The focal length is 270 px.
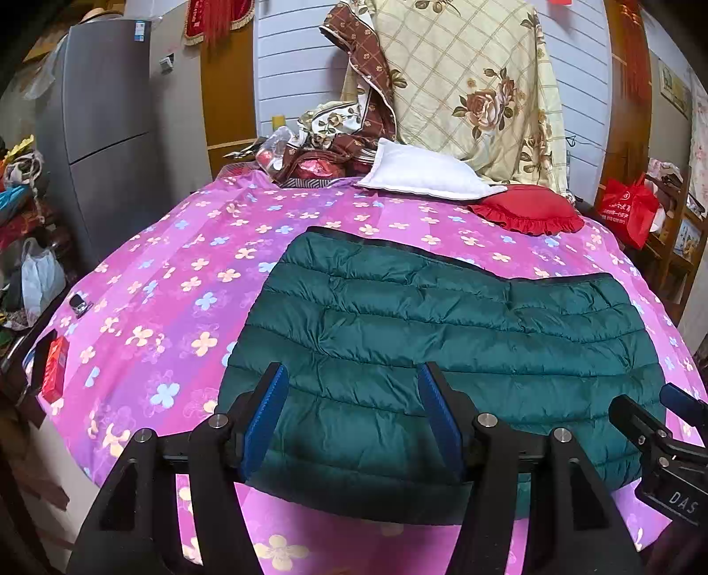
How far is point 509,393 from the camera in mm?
159

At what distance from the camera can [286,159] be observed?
89.7 centimetres

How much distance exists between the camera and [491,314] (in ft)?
0.689

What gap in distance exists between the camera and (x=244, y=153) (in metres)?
0.947

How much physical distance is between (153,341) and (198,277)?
154mm

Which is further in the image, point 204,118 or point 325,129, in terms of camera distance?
point 204,118

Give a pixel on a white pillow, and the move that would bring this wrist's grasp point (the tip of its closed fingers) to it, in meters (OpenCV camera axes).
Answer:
(420,174), offset (0.191, -0.387, 0.584)

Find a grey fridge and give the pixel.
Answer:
(106, 132)

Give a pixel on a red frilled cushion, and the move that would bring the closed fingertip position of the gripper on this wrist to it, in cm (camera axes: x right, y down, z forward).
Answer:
[529, 212], offset (46.3, -25.8, 45.8)

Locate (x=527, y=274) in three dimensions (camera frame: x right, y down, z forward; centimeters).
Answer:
(33.0, -4.4, 44.3)

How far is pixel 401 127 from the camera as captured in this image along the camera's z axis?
90.2 cm

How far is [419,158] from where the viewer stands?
76.8 cm

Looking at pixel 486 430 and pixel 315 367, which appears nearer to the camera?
pixel 486 430

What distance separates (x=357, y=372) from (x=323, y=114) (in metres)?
1.051

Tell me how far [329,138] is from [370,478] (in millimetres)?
1031

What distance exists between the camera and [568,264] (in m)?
0.477

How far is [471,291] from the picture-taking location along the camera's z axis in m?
0.237

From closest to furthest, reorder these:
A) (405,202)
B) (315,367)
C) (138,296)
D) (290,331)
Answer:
(315,367)
(290,331)
(138,296)
(405,202)

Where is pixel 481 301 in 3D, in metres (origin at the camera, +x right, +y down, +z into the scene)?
(0.112, 0.004, 0.222)

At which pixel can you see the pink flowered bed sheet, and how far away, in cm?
(168,309), 35.7 cm

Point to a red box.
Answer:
(55, 369)

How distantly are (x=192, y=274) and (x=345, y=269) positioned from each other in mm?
336
